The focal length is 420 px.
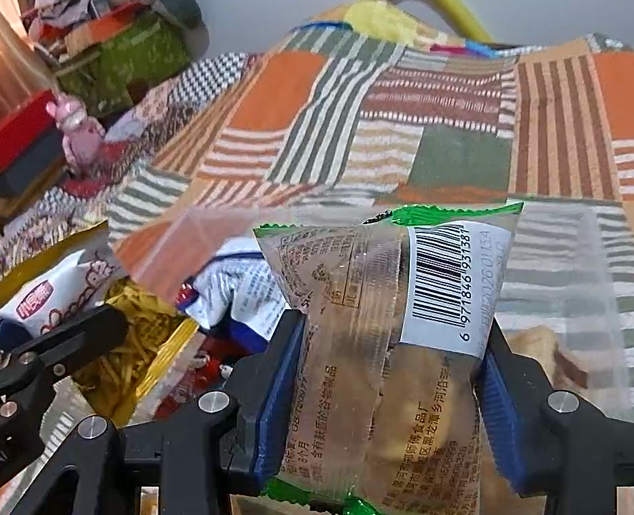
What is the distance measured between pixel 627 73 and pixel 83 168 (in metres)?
1.188

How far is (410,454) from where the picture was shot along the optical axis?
0.097m

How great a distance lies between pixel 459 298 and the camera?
0.317 ft

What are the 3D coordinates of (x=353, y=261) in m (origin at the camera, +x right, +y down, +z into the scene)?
(0.009, 0.001, 0.105)

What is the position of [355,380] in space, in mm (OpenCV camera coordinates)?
(9, 30, 99)

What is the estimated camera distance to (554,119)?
443mm

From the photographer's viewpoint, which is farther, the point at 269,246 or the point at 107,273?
the point at 107,273

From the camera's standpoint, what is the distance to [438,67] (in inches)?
23.13

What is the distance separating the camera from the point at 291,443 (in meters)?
0.101

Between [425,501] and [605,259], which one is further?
[605,259]

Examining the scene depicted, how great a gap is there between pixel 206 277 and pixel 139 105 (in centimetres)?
112.2

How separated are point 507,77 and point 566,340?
45.6 centimetres

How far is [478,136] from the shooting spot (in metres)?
0.456

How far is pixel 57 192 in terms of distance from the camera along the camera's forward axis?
892mm

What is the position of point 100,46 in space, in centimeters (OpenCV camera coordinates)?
(-83.5, -73.9, 126.1)

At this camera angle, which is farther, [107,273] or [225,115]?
[225,115]

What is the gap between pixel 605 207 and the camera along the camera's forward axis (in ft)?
1.106

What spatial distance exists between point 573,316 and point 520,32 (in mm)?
1393

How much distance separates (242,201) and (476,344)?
1.423 ft

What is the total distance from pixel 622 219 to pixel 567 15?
1224 millimetres

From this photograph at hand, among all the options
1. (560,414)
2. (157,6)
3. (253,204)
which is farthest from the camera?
(157,6)

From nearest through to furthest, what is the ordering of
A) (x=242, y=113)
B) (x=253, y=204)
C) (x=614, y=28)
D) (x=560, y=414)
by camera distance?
(x=560, y=414), (x=253, y=204), (x=242, y=113), (x=614, y=28)

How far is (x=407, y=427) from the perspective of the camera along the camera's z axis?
0.319 feet
